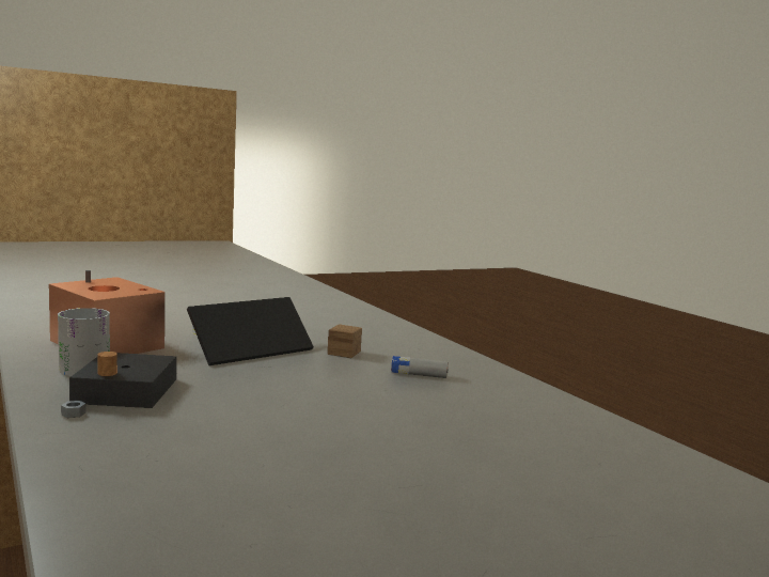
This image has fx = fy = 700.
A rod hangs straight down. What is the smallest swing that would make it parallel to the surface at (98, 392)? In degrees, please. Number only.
0

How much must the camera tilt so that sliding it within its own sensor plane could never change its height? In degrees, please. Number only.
79

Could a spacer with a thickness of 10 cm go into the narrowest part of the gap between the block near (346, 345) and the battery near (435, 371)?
No.

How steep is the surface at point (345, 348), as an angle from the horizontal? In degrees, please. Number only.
90

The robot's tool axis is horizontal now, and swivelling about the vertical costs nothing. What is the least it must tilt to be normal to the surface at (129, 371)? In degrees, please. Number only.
88

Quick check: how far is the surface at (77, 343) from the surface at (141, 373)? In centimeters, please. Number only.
11

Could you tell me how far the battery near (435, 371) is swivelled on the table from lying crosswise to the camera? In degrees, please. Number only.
8

